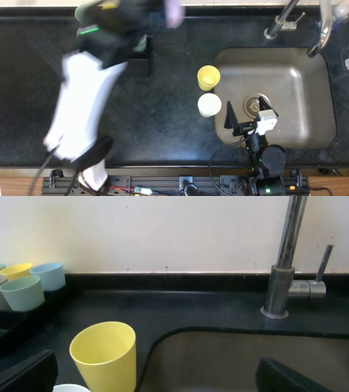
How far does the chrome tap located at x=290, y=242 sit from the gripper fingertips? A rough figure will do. 341 mm.
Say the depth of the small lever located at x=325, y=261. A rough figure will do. 337 mm.
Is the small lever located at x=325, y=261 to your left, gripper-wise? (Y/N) N.
